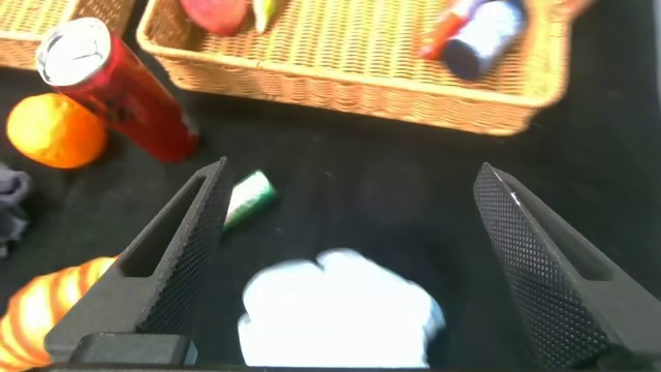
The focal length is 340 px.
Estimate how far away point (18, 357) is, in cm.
28.7
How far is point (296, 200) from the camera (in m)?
0.34
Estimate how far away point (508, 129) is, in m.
0.33
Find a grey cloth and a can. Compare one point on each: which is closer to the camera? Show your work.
Grey cloth: pixel (17, 215), depth ~ 34.3 cm
Can: pixel (90, 67), depth ~ 22.9 cm
Compare the depths: 22.9 < 34.3
Closer: can
